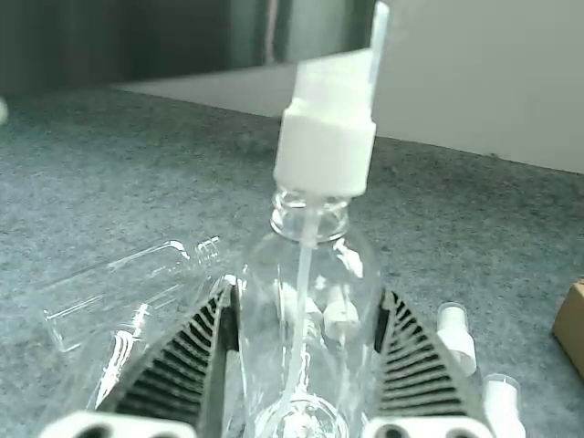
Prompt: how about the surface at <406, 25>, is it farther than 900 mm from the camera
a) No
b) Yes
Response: a) No

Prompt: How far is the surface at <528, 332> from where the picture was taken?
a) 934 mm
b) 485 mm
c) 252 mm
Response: c) 252 mm

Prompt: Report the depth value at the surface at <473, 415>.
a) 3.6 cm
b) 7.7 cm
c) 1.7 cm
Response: b) 7.7 cm

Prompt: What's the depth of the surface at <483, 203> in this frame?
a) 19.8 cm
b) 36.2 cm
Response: b) 36.2 cm

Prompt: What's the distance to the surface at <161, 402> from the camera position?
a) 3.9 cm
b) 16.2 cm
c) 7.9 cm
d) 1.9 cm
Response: c) 7.9 cm

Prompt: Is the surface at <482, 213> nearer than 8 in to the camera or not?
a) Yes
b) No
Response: b) No

